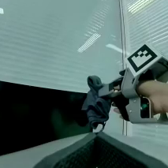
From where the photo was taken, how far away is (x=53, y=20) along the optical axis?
1.701 feet

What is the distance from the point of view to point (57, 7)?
535 mm

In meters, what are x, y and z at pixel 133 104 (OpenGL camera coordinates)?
(0.097, -0.042, -0.222)

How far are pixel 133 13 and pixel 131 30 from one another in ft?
0.417

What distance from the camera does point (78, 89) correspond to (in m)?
0.538

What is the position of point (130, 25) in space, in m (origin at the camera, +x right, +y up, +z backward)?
(0.306, 0.386, -0.698)

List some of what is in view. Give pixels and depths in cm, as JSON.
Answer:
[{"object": "cloth", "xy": [96, 103], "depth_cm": 29.2}]

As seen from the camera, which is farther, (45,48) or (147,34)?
(147,34)

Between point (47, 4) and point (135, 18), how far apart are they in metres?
0.541

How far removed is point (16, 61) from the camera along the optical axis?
0.428 meters

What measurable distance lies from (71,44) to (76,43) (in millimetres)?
32

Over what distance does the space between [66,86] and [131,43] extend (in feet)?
1.585

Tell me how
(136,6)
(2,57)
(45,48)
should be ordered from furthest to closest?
(136,6) > (45,48) > (2,57)

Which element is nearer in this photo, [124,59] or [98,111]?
[98,111]

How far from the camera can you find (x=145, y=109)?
0.679 feet

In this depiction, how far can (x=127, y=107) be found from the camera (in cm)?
23.4

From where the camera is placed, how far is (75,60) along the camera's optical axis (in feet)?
1.799

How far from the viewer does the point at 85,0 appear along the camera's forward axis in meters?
0.626
